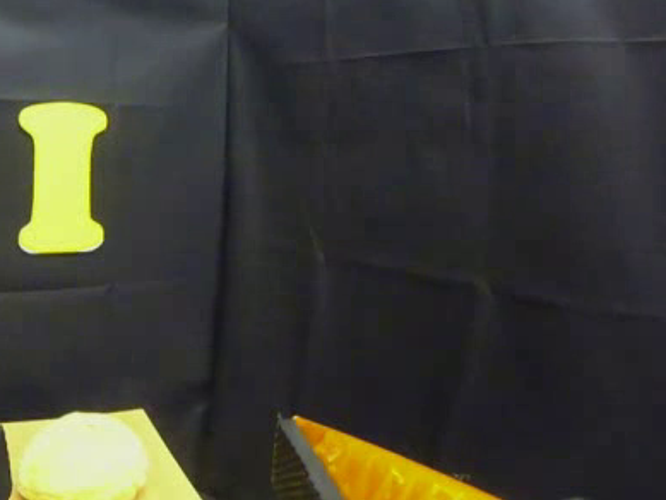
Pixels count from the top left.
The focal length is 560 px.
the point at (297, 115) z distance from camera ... 104.0 cm
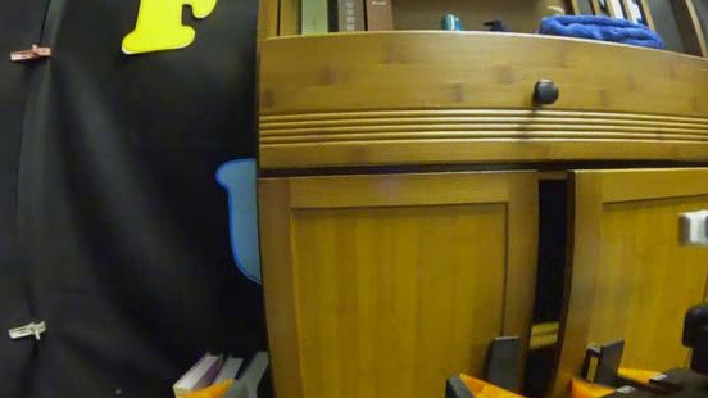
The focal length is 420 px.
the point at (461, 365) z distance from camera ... 40.7 cm
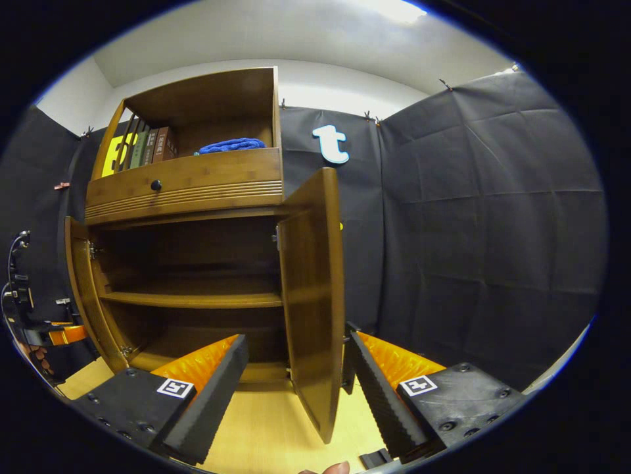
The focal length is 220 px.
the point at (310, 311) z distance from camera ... 23.8 cm
